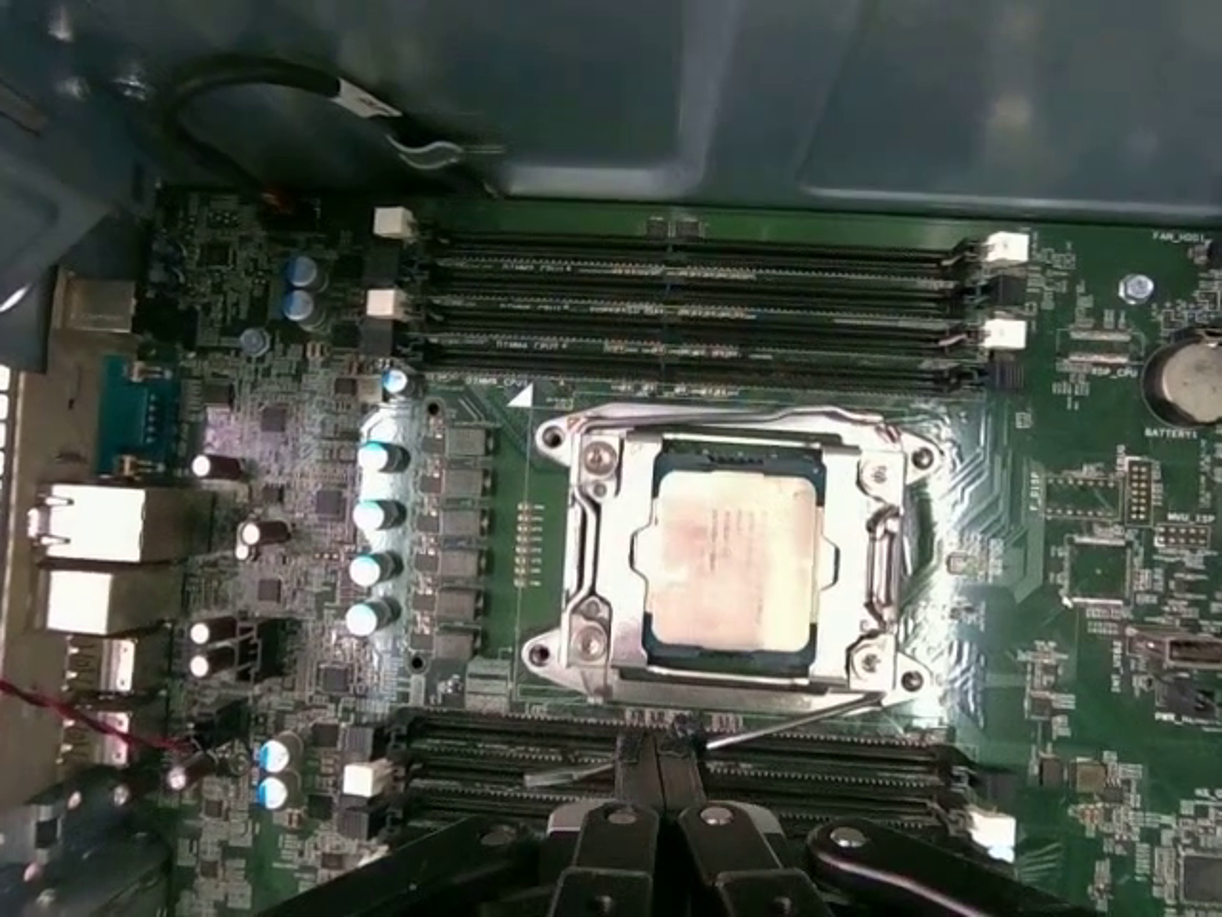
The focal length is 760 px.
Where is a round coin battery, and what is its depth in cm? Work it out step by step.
Location: (1188, 375)
Opposite edges: (1180, 331), (1180, 425)
Apparent size = 425 − 331 = 94 px
Real size ≈ 2.4 cm
Depth = focal length × real size / apparent size = 760 × 2.4 / 94 = 19.4 cm
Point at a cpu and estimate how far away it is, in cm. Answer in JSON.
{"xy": [730, 554], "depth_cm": 18.8}
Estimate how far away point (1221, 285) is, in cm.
19.4
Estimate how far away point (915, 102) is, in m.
0.15
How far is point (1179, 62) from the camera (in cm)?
13.1
